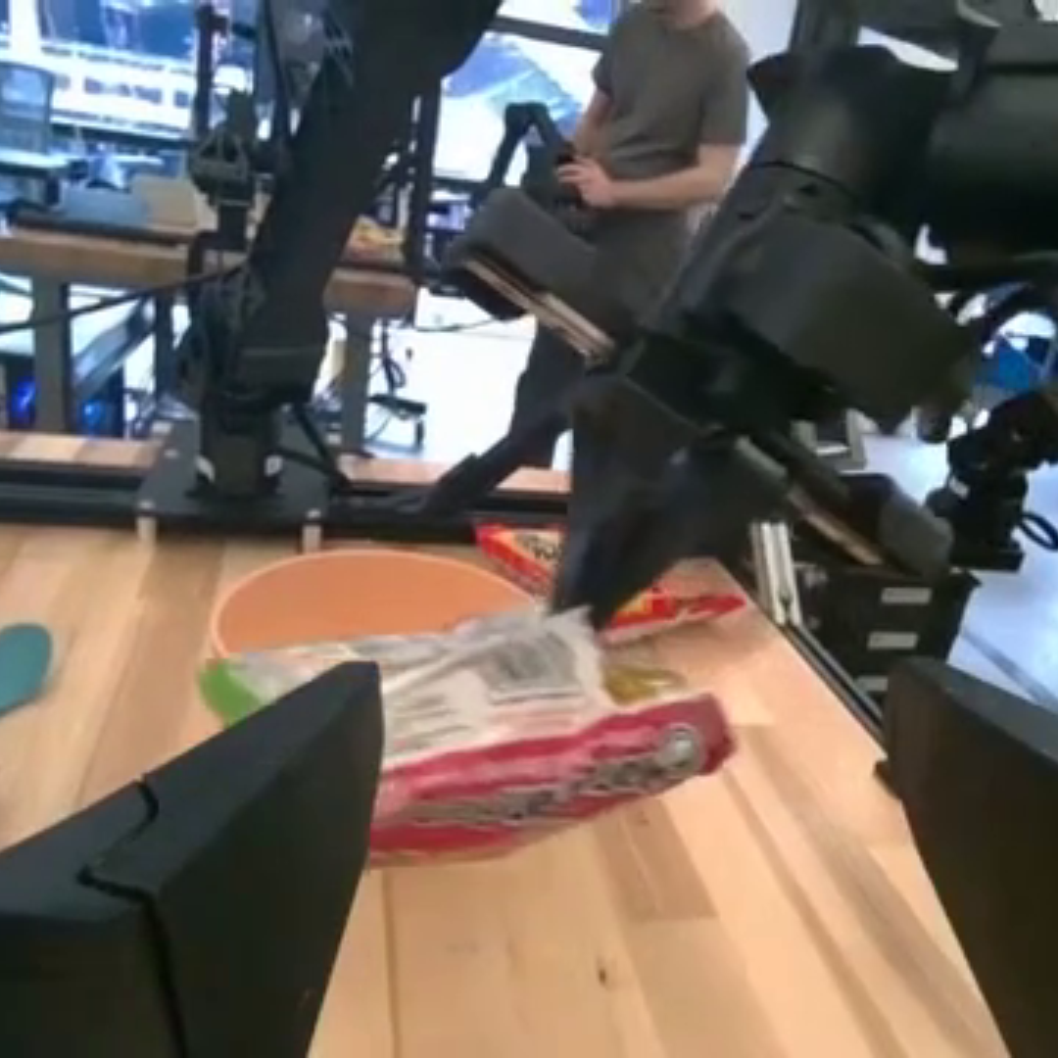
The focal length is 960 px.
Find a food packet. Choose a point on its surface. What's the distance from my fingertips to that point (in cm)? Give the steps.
Where the fingertips would meet: at (652, 704), depth ≈ 11.0 cm
Food packet: at (542, 733), depth ≈ 25.2 cm
Ahead = object depth − fingertip depth = 25.2 − 11.0 = 14.2 cm
Right of the fingertips ≈ -1.6 cm
Down from the fingertips ≈ 3.2 cm
Straight-line distance = √(ahead² + right² + down²) = √(14.2² + (-1.6)² + 3.2²) = 14.6 cm
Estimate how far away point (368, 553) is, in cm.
47.3
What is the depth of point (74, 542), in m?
0.61
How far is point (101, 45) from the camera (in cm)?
358.7
